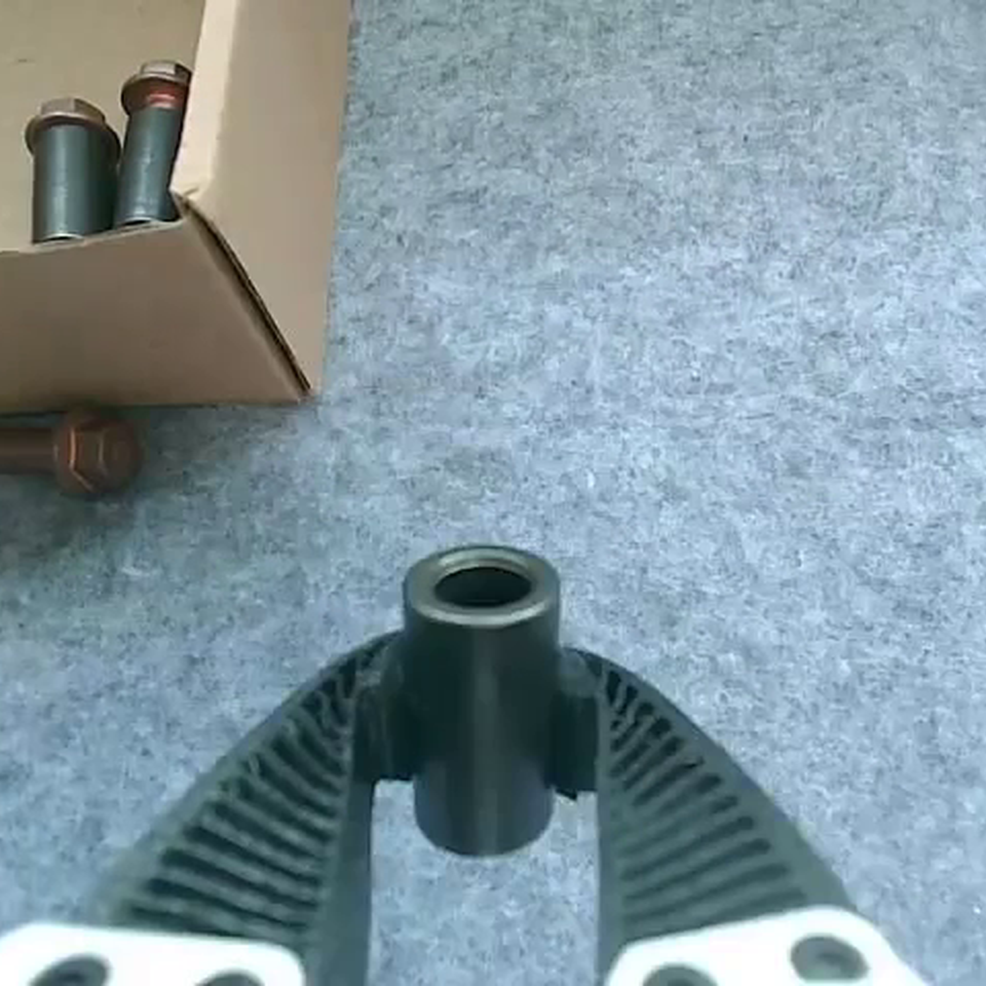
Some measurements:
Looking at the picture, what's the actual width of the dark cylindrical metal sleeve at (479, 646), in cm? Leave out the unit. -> 1.8
